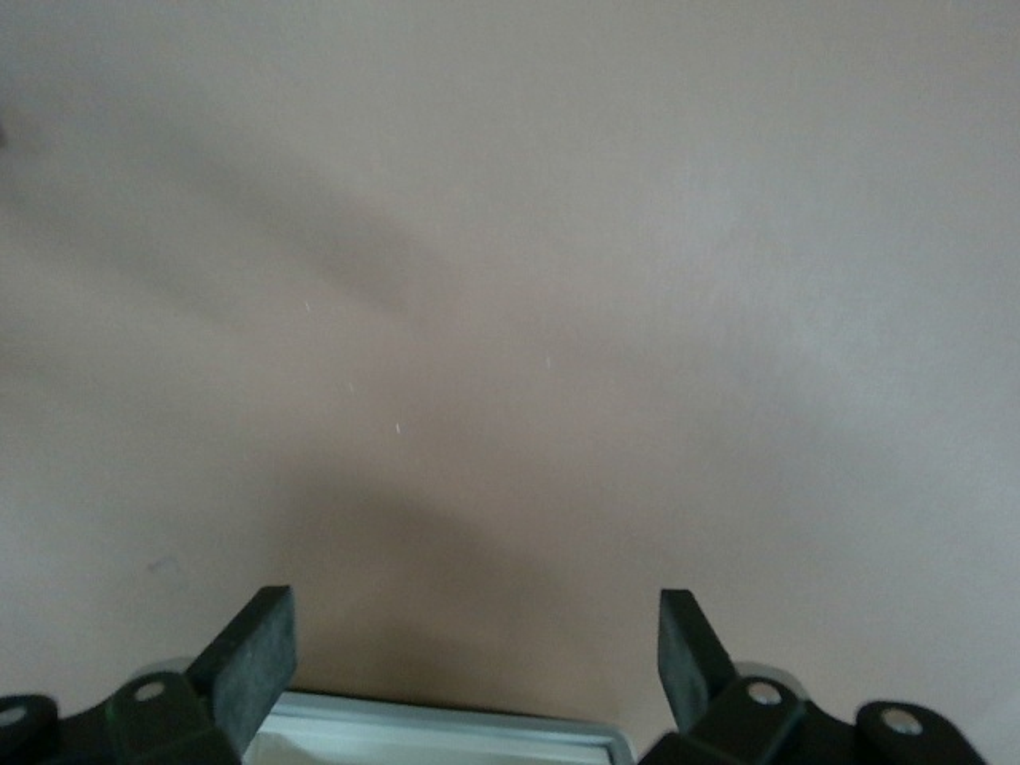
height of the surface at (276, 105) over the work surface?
Its height is 0.0 centimeters.
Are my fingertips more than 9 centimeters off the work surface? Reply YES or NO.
YES
